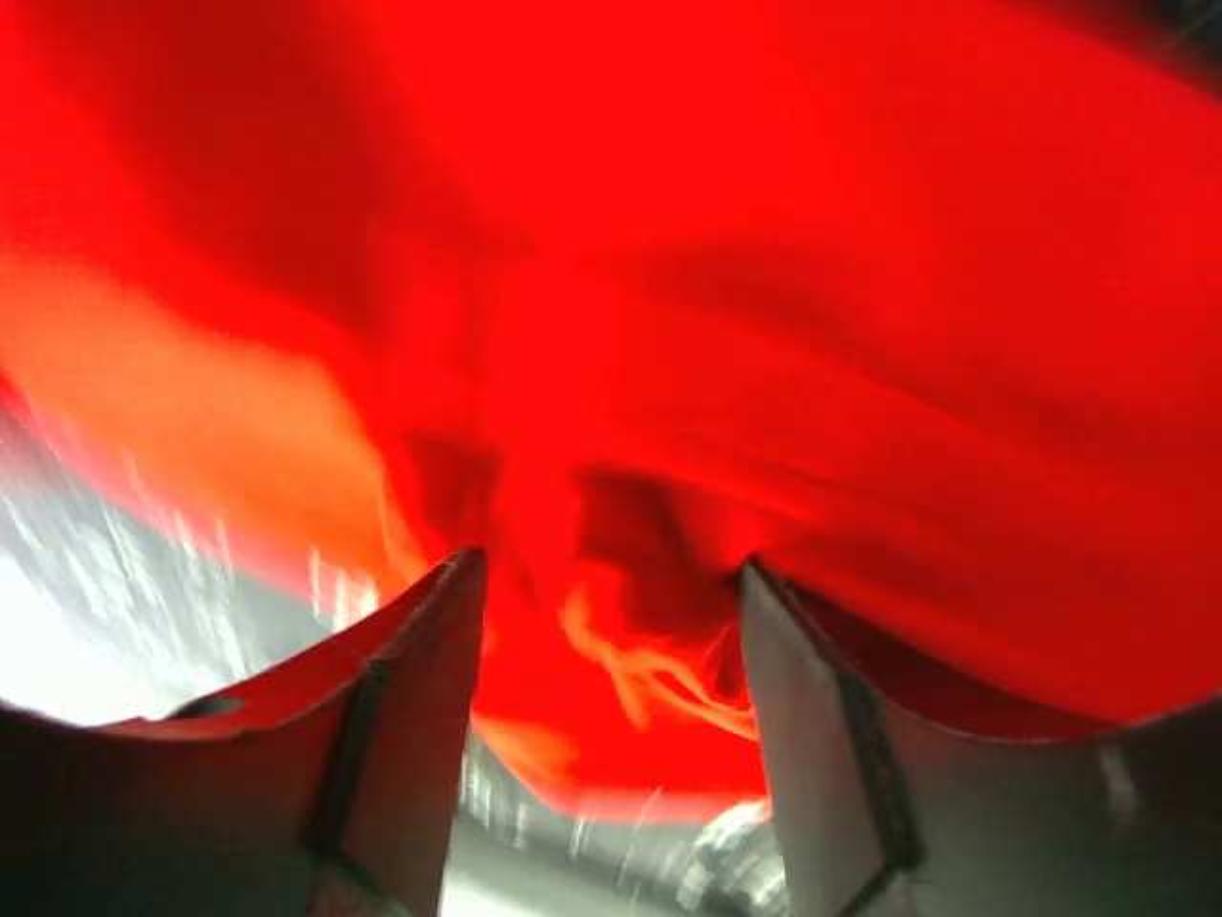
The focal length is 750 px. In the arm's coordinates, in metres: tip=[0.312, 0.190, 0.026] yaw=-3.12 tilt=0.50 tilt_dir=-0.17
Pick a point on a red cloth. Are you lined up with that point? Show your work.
Red cloth: pixel (634, 295)
Where the gripper would land: (609, 564)
Offset right in the picture: about -0.002 m
Offset up in the picture: about 0.053 m
Picture right, in the arm's axes = (cos(yaw), sin(yaw)) = (cos(-3.12), sin(-3.12)) = (-1.000, -0.022)
Picture up, in the arm's axes = (-sin(yaw), cos(yaw)) = (0.022, -1.000)
Move = offset right * picture right + offset up * picture up = -0.002 * (-1.000, -0.022) + 0.053 * (0.022, -1.000) = (0.003, -0.053) m
Goal = tip + move = (0.312, 0.190) + (0.003, -0.053) = (0.315, 0.137) m
Distance to move = sqrt(0.003^2 + (-0.053)^2) = 0.053 m
Lined up (within 0.02 m)? 0.053 >= 0.02, so no
